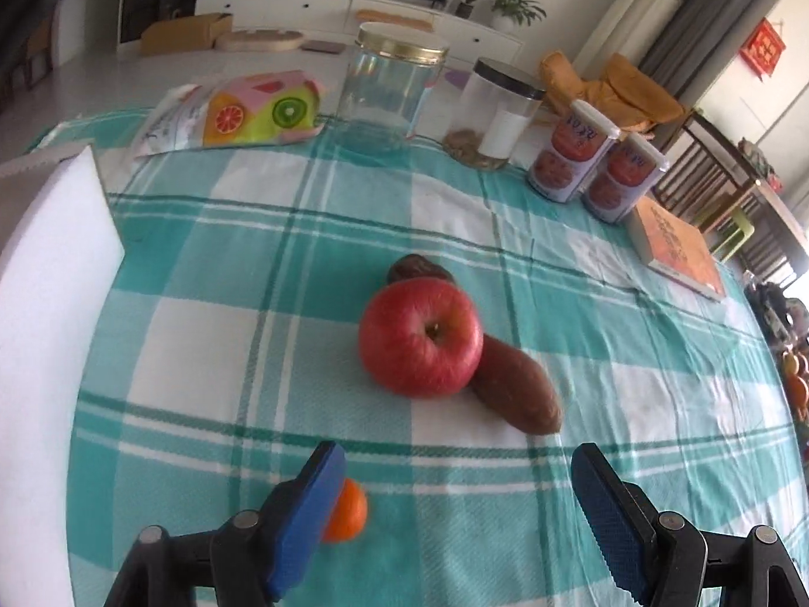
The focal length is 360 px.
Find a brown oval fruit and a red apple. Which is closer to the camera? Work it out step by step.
Brown oval fruit: at (510, 382), depth: about 20.8 cm
Red apple: at (419, 329), depth: about 17.2 cm
Depths: 17.2 < 20.8
Answer: red apple
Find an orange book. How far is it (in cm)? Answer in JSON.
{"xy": [669, 244], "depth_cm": 42.5}
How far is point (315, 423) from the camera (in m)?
0.18
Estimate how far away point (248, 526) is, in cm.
6.7
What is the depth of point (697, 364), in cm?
35.6
